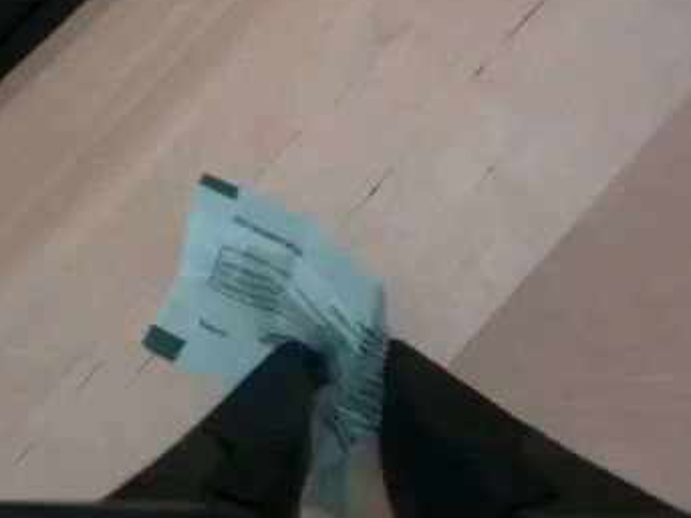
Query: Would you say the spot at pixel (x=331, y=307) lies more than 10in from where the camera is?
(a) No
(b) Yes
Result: (a)
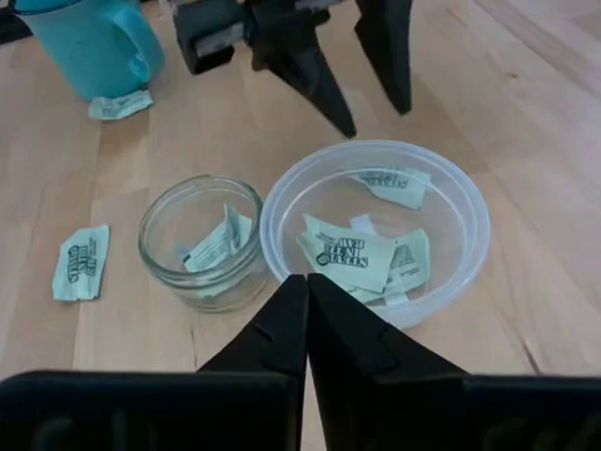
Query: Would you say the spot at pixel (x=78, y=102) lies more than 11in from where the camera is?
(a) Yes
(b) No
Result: (a)
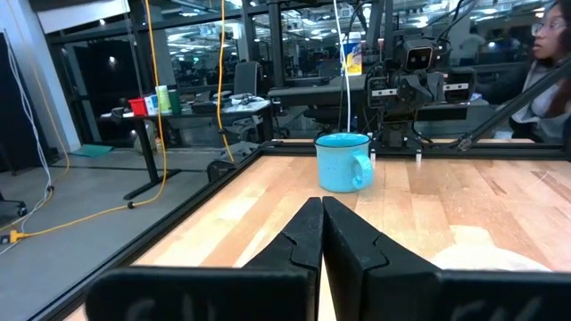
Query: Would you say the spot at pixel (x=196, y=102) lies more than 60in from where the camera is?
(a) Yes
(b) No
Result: (a)
